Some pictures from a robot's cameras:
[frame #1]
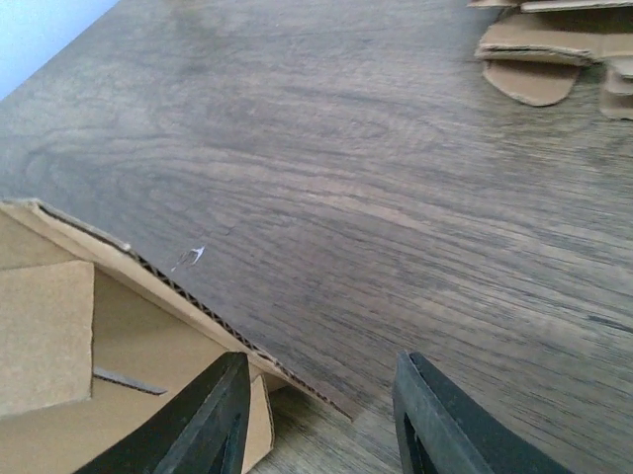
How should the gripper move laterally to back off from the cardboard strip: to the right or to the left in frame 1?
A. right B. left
B

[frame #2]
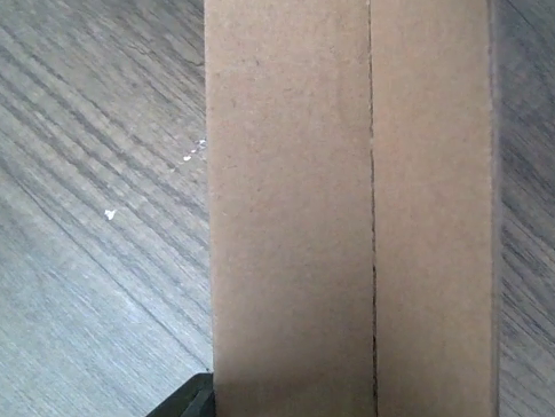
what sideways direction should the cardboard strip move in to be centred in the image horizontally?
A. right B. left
B

